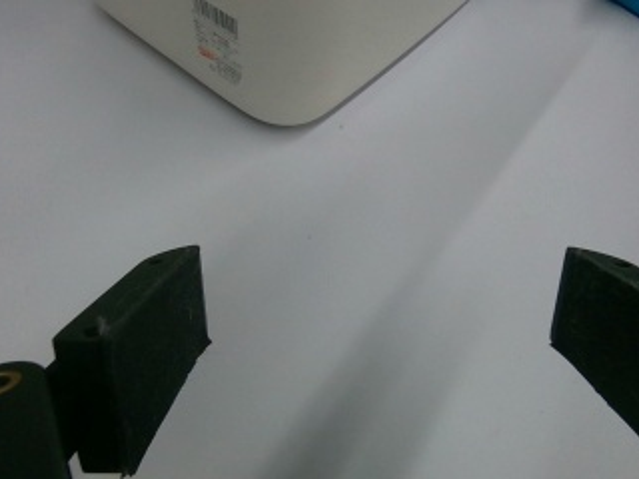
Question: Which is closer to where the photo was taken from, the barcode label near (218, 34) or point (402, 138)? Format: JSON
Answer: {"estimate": "barcode label near (218, 34)"}

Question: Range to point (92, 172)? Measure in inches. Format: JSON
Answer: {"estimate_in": 8.1}

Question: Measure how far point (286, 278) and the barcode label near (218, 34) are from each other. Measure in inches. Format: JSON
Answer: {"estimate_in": 4.3}

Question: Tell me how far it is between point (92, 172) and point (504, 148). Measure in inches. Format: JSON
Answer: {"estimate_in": 8.6}

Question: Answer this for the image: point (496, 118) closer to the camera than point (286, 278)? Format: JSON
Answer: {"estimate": false}

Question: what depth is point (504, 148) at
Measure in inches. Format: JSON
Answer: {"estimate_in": 9.8}

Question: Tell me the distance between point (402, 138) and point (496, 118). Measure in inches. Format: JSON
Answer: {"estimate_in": 2.6}

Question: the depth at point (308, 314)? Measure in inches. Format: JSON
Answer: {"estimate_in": 7.3}

